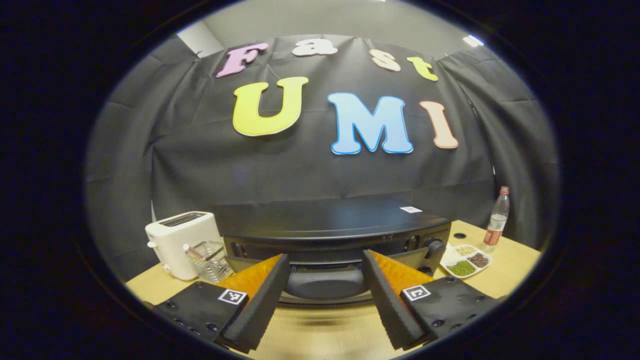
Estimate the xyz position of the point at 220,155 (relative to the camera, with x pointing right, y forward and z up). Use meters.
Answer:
(-0.409, 0.555, 0.131)

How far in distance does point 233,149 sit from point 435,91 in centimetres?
115.0

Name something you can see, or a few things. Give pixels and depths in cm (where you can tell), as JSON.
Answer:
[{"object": "upright clear bottle", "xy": [496, 223]}, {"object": "clear ribbed glass container", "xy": [210, 259]}, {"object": "rounded dark handle", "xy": [325, 282], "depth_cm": 11.8}, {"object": "electric oven", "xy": [340, 230], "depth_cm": 20.6}, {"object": "pale wooden table", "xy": [320, 330]}, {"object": "white toaster", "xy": [177, 242]}]

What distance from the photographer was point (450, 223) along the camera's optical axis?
179mm

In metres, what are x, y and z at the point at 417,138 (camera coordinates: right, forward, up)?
(0.435, 0.598, 0.228)

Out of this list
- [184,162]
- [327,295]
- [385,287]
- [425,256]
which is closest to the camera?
[385,287]

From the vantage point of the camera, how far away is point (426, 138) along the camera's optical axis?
1.965ft

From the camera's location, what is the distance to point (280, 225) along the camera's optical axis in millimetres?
235

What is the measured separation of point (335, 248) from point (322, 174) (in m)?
0.421

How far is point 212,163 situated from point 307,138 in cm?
41.7

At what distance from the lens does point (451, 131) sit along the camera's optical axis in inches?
23.56

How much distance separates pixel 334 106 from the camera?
58.5cm

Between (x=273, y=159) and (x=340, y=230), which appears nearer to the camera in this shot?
(x=340, y=230)

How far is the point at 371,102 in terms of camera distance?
0.602 metres

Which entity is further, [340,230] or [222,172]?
[222,172]

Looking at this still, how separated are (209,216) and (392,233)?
0.480m

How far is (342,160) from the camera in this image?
0.586 meters

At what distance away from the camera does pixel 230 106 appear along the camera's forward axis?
55.4cm
